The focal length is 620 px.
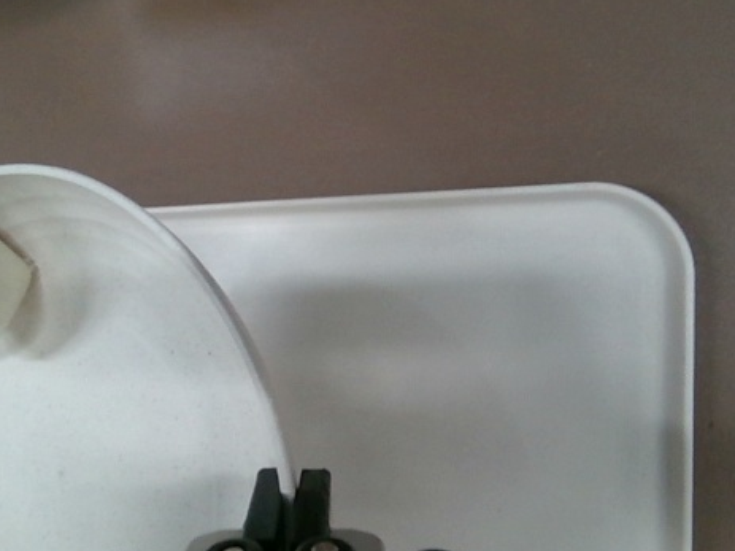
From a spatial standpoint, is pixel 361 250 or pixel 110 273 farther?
pixel 361 250

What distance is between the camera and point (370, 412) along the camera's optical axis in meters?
0.273

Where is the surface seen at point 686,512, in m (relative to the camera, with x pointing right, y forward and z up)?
(0.113, 0.223, -0.084)

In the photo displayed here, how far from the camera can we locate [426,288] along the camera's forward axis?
0.265m

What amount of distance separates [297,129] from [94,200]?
0.441 ft

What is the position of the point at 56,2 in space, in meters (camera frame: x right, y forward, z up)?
(-0.189, 0.361, 0.166)

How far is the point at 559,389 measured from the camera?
24.3 cm

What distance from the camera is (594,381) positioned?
0.238m

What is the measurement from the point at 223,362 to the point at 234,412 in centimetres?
1.4

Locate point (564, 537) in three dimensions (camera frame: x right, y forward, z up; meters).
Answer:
(0.076, 0.240, -0.102)

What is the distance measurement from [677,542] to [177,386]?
0.607 feet

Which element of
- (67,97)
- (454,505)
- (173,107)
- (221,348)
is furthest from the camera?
(67,97)

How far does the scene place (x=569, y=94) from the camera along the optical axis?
0.247 m

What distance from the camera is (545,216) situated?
24.6 centimetres

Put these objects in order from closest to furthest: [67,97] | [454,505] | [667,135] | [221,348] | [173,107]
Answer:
[221,348] < [667,135] < [454,505] < [173,107] < [67,97]

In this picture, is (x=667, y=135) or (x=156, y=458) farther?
(x=667, y=135)

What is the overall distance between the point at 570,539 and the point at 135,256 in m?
0.192

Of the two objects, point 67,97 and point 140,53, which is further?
point 67,97

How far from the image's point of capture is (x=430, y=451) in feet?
0.859

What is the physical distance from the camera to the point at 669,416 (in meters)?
0.227

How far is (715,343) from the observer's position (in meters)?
0.226

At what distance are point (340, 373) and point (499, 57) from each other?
0.152 m

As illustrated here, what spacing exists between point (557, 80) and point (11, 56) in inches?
13.11
